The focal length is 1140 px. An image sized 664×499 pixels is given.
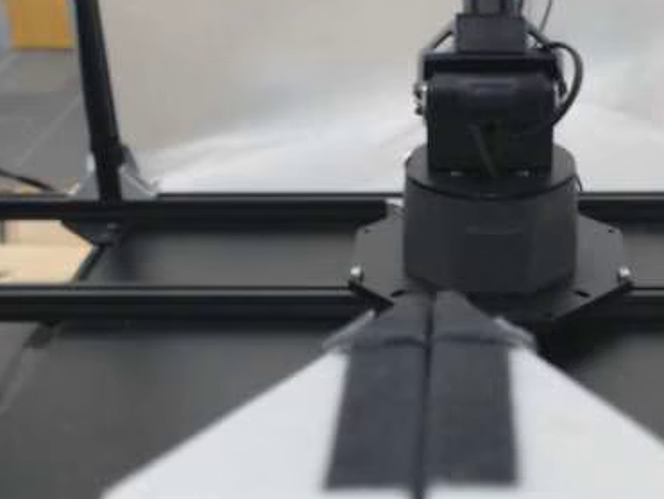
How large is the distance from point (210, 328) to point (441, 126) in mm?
218

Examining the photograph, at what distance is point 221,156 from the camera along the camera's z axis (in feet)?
3.453

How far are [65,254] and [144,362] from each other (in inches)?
10.43

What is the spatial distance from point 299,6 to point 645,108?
325mm

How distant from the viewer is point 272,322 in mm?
810

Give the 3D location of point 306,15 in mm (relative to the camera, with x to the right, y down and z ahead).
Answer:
(-21, -201, 1003)

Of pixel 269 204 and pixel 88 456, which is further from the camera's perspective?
pixel 269 204

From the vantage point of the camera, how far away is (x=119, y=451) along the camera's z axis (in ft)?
2.217

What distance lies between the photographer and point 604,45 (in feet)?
3.348

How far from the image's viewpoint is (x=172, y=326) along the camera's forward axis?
2.676ft

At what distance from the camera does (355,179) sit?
1.025 metres

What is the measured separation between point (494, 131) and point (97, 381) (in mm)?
304

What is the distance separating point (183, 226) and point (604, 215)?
352mm

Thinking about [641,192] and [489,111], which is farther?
[641,192]

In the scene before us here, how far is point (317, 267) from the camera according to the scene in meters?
0.889

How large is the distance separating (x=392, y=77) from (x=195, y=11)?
0.588ft

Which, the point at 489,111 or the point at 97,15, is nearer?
the point at 489,111

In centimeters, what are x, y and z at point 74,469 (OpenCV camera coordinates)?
(-14.8, 12.7, 66.1)

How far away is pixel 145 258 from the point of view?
3.036 ft

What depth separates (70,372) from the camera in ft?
2.505

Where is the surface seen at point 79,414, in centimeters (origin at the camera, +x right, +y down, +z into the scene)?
(-15.6, 10.3, 71.6)
